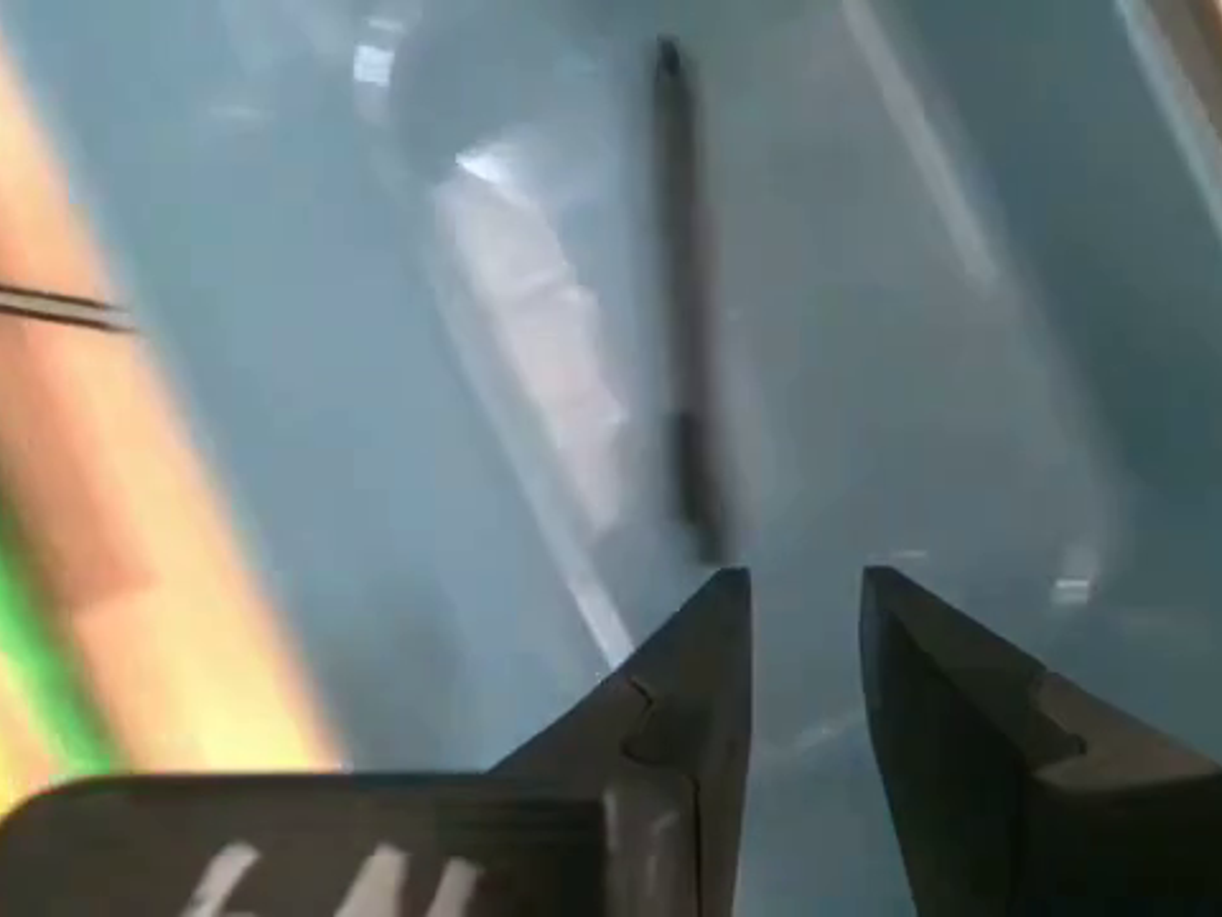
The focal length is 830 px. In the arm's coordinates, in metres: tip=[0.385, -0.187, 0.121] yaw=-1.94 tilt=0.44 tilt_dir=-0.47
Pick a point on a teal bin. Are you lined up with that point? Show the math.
Teal bin: pixel (976, 332)
Spot straight below the gripper: (750, 562)
Error right in the image: about 0.066 m
Error up in the image: about 0.067 m
Image right, in the arm's axes = (cos(yaw), sin(yaw)) = (cos(-1.94), sin(-1.94)) = (-0.361, -0.933)
Image up, in the arm's axes = (-sin(yaw), cos(yaw)) = (0.933, -0.361)
Move = error right * image right + error up * image up = 0.066 * (-0.361, -0.933) + 0.067 * (0.933, -0.361) = (0.039, -0.086) m
New position = tip + move = (0.385, -0.187) + (0.039, -0.086) = (0.424, -0.273) m
Distance to move = sqrt(0.039^2 + (-0.086)^2) = 0.094 m
Lined up (within 0.02 m)? 0.094 >= 0.02, so no
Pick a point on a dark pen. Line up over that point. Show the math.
Dark pen: pixel (686, 306)
Spot straight below the gripper: (750, 562)
Error right in the image: about -0.019 m
Error up in the image: about 0.073 m
Image right, in the arm's axes = (cos(yaw), sin(yaw)) = (cos(-1.94), sin(-1.94)) = (-0.361, -0.933)
Image up, in the arm's axes = (-sin(yaw), cos(yaw)) = (0.933, -0.361)
Move = error right * image right + error up * image up = -0.019 * (-0.361, -0.933) + 0.073 * (0.933, -0.361) = (0.075, -0.009) m
New position = tip + move = (0.385, -0.187) + (0.075, -0.009) = (0.460, -0.196) m
Distance to move = sqrt(0.075^2 + (-0.009)^2) = 0.076 m
Lined up before moving (within 0.02 m)? 0.076 >= 0.02, so no
